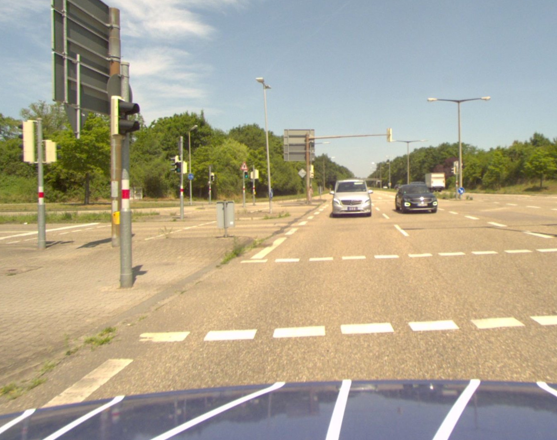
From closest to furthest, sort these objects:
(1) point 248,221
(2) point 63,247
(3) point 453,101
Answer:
(2) point 63,247, (1) point 248,221, (3) point 453,101

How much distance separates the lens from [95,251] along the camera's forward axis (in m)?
11.8

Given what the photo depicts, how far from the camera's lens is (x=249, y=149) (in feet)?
186

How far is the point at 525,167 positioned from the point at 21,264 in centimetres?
5921

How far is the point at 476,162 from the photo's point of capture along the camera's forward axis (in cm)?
6745

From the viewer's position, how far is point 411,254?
848 cm

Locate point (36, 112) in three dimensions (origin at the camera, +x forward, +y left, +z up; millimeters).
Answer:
(52060, 28790, 13448)

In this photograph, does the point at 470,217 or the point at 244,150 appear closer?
the point at 470,217

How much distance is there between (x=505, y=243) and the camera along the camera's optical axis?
9084mm

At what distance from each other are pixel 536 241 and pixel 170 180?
43.1 m

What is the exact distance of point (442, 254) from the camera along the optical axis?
8300 millimetres

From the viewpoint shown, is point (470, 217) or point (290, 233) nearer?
point (290, 233)

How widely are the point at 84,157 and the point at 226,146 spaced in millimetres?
22879

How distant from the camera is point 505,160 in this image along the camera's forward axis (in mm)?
61301

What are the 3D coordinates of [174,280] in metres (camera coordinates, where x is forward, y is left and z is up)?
(7.60, 1.81, -1.09)

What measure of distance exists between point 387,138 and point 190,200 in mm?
23985

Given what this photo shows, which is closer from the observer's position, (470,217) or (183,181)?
(470,217)

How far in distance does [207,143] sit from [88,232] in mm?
41157

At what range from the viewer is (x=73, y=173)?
138 ft

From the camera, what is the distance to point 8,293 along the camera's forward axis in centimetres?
743

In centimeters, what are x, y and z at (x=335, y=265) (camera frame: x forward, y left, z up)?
(787, -125, -95)

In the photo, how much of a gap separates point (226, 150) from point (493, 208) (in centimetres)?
4086

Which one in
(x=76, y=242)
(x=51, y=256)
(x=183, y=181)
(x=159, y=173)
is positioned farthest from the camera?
(x=183, y=181)
